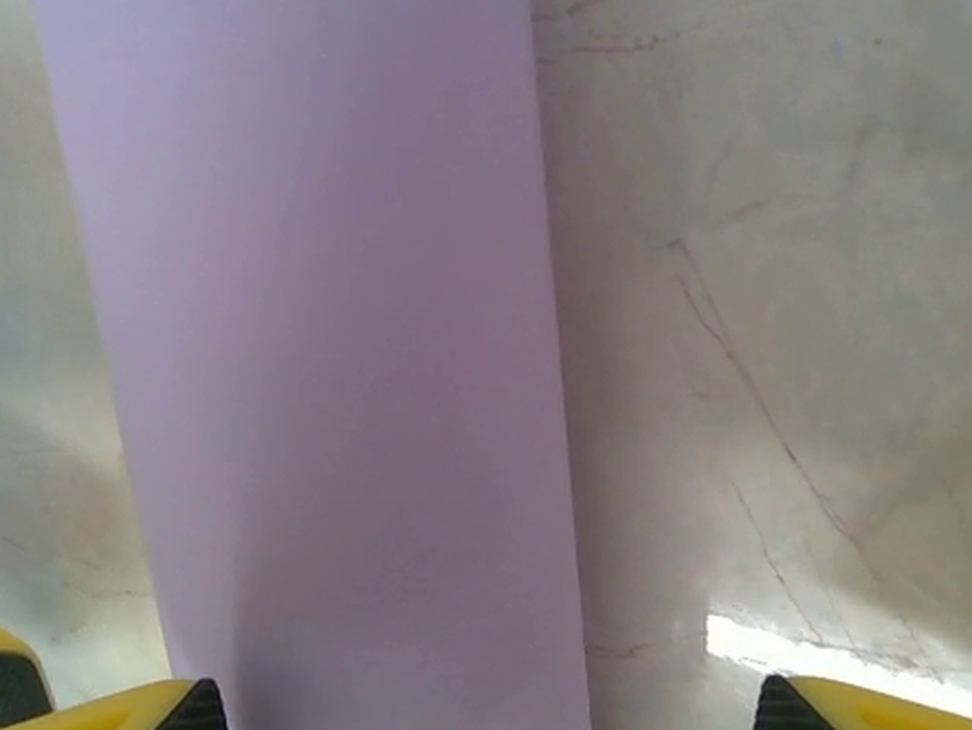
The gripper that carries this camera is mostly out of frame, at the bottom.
jaw tip to the purple paper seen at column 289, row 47 distance - 2.9 in.
